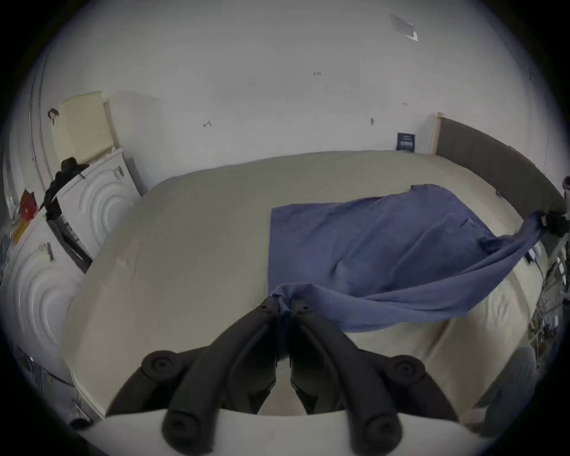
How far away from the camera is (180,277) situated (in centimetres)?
31.2

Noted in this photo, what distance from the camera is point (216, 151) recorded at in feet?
2.89

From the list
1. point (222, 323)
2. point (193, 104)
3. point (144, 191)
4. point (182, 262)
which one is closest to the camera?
point (222, 323)

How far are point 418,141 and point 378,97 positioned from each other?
0.48 meters

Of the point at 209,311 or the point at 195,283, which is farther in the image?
the point at 195,283

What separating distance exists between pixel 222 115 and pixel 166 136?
1.267ft

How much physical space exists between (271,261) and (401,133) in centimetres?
122.1

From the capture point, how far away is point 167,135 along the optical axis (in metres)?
0.76

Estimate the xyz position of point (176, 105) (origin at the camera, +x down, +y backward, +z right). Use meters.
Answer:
(-0.706, -0.655, -0.625)

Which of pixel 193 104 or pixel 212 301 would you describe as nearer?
pixel 212 301

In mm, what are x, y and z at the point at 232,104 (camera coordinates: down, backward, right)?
(-674, -720, -285)

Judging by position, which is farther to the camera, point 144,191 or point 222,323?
point 144,191

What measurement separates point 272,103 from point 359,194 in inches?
27.26

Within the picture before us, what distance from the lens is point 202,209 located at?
0.52 meters

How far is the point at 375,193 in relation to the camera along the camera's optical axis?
0.48m

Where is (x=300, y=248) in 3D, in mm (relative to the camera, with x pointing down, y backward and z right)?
(38, -326, 29)

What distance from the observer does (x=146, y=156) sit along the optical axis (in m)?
0.81

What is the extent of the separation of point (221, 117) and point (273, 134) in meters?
0.31

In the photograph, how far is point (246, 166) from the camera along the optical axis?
0.82m

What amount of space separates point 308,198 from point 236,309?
35.9 centimetres

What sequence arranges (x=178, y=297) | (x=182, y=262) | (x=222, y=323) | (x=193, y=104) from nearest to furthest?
(x=222, y=323), (x=178, y=297), (x=182, y=262), (x=193, y=104)

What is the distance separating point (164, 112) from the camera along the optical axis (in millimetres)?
660

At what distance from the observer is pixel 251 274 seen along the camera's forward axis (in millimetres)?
306
